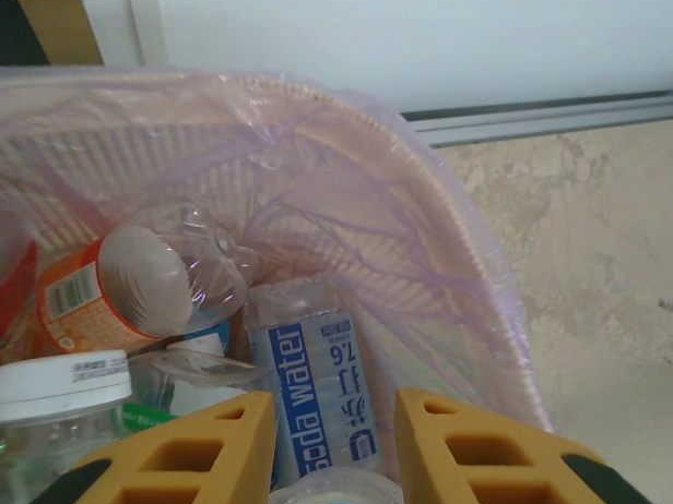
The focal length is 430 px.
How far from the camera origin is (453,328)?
159 millimetres

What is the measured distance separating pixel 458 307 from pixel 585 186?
54.0 centimetres

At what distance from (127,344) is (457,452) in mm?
155

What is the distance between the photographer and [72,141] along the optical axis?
0.154 meters

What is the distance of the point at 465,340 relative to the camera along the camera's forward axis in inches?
6.05

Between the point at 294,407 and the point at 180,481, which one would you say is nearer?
the point at 180,481

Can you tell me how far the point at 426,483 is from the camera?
6.1 cm

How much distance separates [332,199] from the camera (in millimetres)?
180

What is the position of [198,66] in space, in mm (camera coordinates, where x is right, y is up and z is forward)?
(-152, 204, 461)

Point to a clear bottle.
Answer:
(330, 495)

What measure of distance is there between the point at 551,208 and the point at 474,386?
1.575 feet

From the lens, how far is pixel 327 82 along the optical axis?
0.536 meters

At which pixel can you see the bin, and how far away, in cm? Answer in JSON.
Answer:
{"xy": [443, 254], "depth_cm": 15.5}

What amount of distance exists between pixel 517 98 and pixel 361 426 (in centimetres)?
64.8

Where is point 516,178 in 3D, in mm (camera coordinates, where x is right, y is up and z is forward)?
(239, 98, 568)

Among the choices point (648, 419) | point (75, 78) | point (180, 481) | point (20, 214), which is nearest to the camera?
point (180, 481)

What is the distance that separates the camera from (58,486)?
0.057 metres

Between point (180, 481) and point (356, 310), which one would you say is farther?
point (356, 310)

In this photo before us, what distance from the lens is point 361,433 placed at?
0.653 ft
